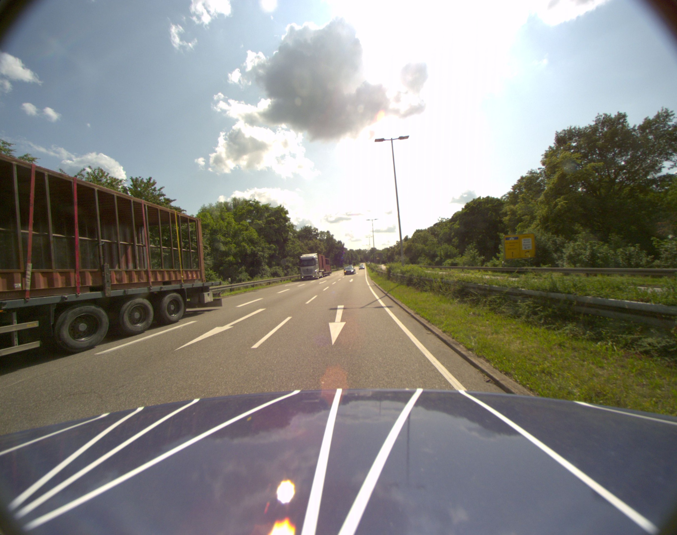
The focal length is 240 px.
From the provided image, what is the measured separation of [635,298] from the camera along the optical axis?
3.74 metres

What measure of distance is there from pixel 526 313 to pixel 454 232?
6460 centimetres

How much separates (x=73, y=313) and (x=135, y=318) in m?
1.63

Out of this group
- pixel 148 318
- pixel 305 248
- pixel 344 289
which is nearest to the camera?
pixel 148 318

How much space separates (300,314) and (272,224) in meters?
35.6

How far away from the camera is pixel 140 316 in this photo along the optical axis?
6.71 m

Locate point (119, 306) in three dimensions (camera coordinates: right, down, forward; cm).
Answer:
(-579, 95, 626)

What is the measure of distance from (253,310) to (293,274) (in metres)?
30.1

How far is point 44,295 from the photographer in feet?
15.1

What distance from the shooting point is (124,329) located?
616cm

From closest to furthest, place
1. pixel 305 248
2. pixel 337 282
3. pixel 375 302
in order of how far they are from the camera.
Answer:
pixel 375 302 < pixel 337 282 < pixel 305 248

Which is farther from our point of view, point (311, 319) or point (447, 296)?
point (447, 296)

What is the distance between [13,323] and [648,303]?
10349 millimetres

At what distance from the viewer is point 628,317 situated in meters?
3.31

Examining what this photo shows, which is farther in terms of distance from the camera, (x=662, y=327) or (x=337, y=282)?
(x=337, y=282)

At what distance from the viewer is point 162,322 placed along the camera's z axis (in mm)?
7384

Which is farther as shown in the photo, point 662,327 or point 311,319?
point 311,319

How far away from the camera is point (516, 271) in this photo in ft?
66.8

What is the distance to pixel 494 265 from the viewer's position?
24.5 metres

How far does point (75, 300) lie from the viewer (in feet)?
16.8

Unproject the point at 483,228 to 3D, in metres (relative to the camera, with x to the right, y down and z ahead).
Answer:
(33.95, -9.79, 56.23)

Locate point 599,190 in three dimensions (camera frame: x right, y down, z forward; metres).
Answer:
(31.85, -9.75, 29.13)

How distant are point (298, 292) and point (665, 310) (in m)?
15.8
